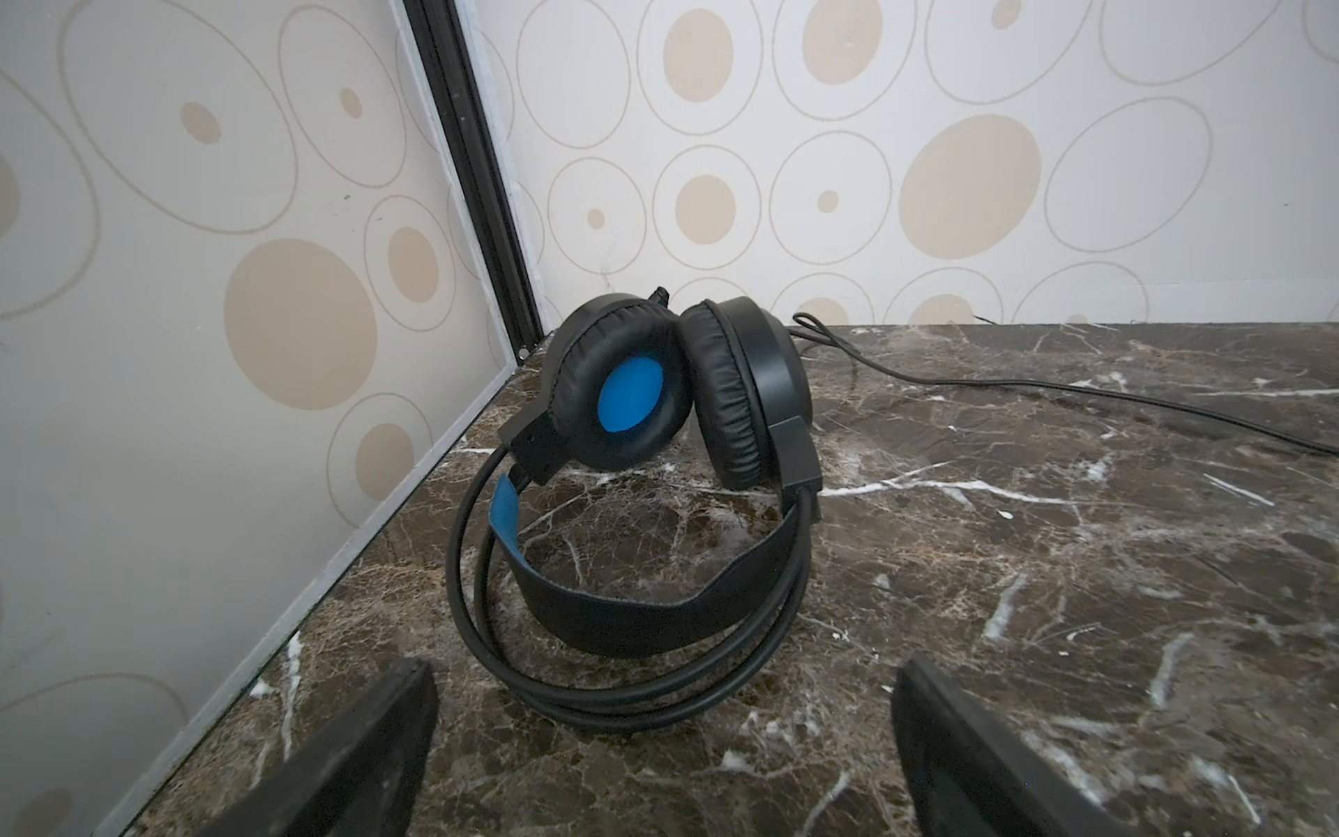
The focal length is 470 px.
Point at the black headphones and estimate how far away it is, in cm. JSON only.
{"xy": [639, 364], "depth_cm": 28.6}
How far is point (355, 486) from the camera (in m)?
0.353
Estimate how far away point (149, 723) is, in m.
0.238
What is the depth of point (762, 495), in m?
0.280
